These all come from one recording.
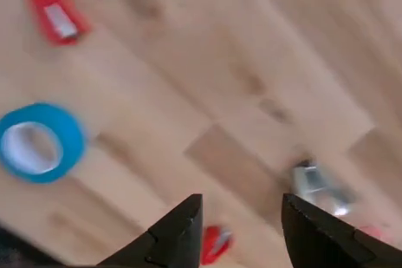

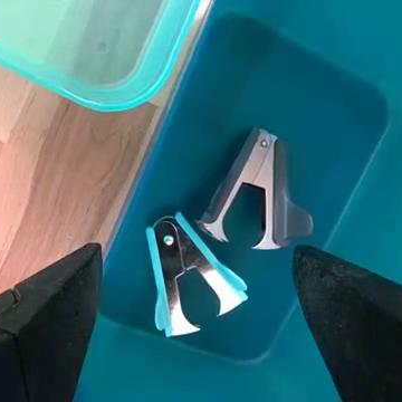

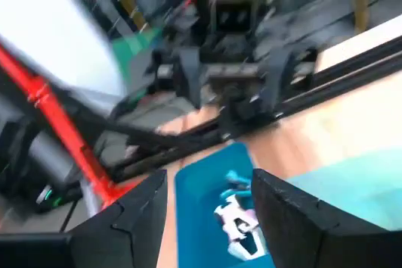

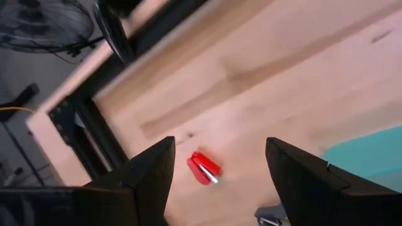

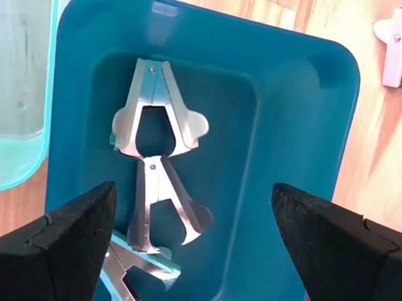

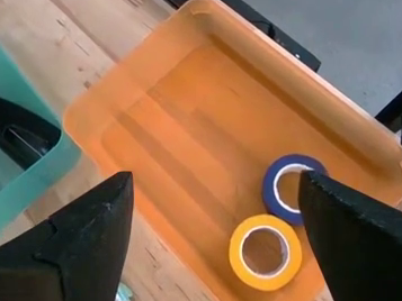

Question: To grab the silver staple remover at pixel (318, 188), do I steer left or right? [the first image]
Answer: right

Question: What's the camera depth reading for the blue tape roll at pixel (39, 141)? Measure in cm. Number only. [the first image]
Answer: 24.4

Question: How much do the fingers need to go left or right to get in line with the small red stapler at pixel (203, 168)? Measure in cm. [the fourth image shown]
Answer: 0.9 left

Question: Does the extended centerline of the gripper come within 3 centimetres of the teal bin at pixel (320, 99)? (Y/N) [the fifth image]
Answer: N.

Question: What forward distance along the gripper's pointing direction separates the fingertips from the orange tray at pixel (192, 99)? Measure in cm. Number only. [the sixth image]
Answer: 28.1

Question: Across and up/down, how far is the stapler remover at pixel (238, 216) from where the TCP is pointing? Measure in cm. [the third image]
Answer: 5.8 right, 16.3 down

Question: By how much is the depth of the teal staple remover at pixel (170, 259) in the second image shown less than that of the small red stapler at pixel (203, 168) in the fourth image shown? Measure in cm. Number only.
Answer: 6.8

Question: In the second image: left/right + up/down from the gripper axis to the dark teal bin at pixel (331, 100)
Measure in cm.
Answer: 7.4 right, 4.2 up

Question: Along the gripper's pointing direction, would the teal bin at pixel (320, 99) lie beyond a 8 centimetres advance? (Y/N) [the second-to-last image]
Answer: N.

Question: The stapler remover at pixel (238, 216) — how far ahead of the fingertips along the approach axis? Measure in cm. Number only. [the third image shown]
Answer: 18.0

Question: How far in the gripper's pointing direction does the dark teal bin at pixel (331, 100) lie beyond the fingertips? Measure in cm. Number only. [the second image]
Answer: 9.4

